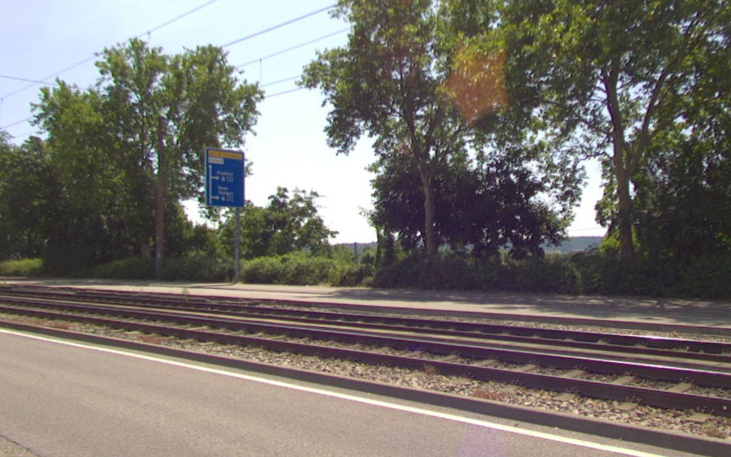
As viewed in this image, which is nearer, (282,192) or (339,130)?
(339,130)

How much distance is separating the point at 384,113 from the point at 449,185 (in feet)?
14.6

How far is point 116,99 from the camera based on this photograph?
1869 inches

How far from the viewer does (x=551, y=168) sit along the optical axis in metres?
30.2

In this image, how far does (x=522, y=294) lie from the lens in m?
26.7

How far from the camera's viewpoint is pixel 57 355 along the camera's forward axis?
10.5 m

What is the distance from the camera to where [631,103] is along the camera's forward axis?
3034 cm

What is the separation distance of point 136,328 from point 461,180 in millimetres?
20567

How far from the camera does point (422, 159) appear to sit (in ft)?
109

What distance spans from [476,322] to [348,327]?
281 centimetres

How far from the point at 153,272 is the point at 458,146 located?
2529 cm

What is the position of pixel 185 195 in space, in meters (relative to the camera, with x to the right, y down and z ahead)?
(-13.81, -2.41, 51.83)

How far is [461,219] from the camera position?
3174 centimetres

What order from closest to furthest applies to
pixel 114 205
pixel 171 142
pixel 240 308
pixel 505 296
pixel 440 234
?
pixel 240 308 < pixel 505 296 < pixel 440 234 < pixel 171 142 < pixel 114 205

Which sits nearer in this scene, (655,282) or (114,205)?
(655,282)

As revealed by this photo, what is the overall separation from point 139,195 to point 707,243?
1491 inches

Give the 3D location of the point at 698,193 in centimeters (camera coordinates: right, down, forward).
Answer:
(1217, -125, 2349)

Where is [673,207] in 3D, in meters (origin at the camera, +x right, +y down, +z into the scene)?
(11.06, -0.74, 23.18)

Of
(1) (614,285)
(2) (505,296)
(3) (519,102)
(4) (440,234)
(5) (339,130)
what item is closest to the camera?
(3) (519,102)

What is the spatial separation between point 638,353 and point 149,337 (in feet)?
26.4

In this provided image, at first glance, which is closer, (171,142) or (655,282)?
(655,282)

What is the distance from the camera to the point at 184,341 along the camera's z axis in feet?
39.6

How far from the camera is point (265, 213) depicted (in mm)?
49559
